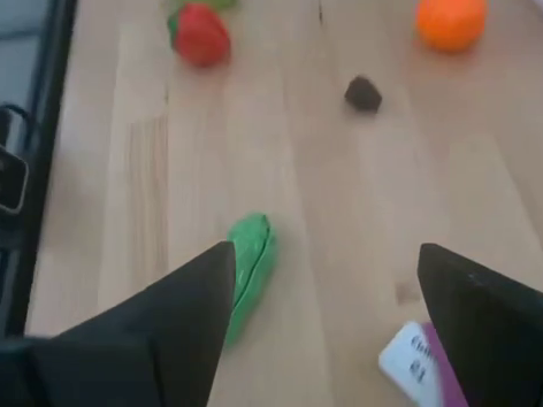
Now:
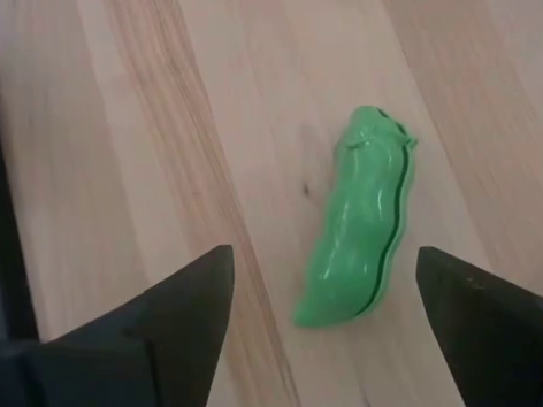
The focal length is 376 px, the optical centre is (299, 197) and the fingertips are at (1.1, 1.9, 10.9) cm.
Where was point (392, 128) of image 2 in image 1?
[261, 227]
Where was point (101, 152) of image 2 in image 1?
[96, 221]
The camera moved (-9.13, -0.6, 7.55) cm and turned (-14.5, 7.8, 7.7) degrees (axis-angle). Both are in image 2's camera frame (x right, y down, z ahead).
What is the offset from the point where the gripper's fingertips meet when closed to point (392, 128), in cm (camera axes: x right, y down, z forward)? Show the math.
Match in image 1: (261, 227)
Lens distortion: small
Without the rotation = (261, 227) rotated by (14.5, -7.8, -7.7) degrees = (205, 139)
Parallax in x = 205 − 392 = -187 px
Pixels from centre = 205 − 299 = -94 px
Depth = (focal length × move right − pixels from centre × move ahead) ÷ parallax = (376 × (-9.13) − (-94) × 7.55) ÷ (-187) = (-3432.88 − (-709.7)) ÷ (-187) = -2723.18 ÷ (-187) = 14.6 cm
Right of the camera = (x − centre x) × depth ÷ focal length = (392 − 299) × 14.6 ÷ 376 = 3.6 cm
Down from the camera = (y − centre y) × depth ÷ focal length = (128 − 197) × 14.6 ÷ 376 = -2.7 cm
From the fingertips = (right, down, depth) − fingertips = (3.6, -2.7, 14.6) − (1.1, 1.9, 10.9) = (2.5, -4.6, 3.7) cm
Would the fingertips close on that exact spot? no
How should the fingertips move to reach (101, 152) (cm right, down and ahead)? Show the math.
Match in image 1: (96, 221)
Lens distortion: small
Without the rotation = (96, 221) rotated by (14.5, -7.8, -7.7) degrees = (21, 157)
Parallax in x = 21 − 101 = -80 px
Pixels from centre = 21 − 299 = -278 px
Depth = (focal length × move right − pixels from centre × move ahead) ÷ parallax = (376 × (-9.13) − (-278) × 7.55) ÷ (-80) = (-3432.88 − (-2098.9)) ÷ (-80) = -1333.98 ÷ (-80) = 16.7 cm
Right of the camera = (x − centre x) × depth ÷ focal length = (101 − 299) × 16.7 ÷ 376 = -8.8 cm
Down from the camera = (y − centre y) × depth ÷ focal length = (152 − 197) × 16.7 ÷ 376 = -2.0 cm
From the fingertips = (right, down, depth) − fingertips = (-8.8, -2.0, 16.7) − (1.1, 1.9, 10.9) = (-9.9, -3.9, 5.8) cm
Would the fingertips close on that exact spot? no
